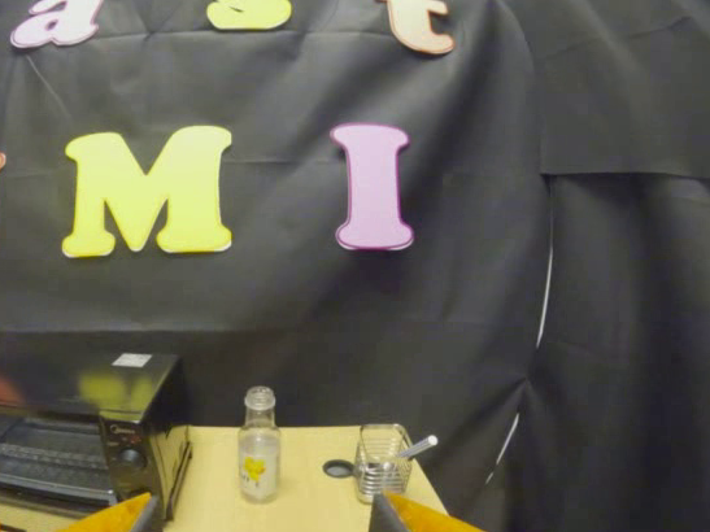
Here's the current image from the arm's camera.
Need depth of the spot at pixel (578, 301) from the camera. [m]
about 0.806 meters
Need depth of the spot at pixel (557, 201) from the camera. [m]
about 0.876 meters
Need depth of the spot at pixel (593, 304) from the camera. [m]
about 0.762 meters
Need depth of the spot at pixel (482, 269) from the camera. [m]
about 0.895 meters
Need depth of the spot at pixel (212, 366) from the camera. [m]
about 0.798 meters
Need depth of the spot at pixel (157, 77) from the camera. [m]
about 0.761 meters
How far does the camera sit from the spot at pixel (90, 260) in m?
about 0.734 meters
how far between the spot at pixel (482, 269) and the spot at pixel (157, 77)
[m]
about 0.846 meters
